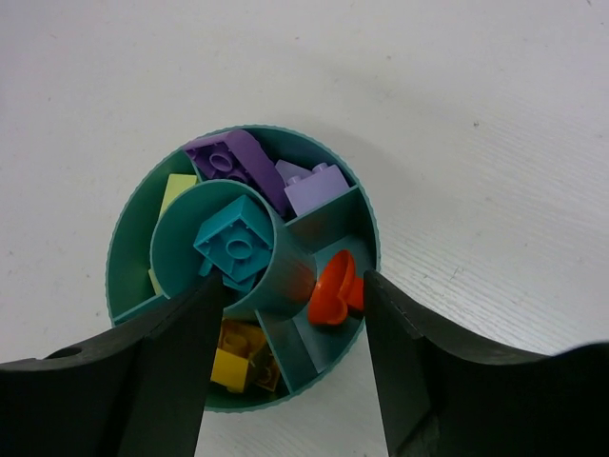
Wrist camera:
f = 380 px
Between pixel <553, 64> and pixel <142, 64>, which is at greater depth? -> pixel <142, 64>
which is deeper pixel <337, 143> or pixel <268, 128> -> pixel <337, 143>
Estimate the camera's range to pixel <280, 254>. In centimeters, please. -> approximately 17.1 centimeters
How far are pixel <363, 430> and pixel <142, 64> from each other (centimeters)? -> approximately 37.9 centimeters
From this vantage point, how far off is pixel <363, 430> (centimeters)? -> approximately 24.3 centimeters
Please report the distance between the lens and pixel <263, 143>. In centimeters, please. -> approximately 22.5 centimeters
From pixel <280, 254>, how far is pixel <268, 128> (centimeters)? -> approximately 7.7 centimeters
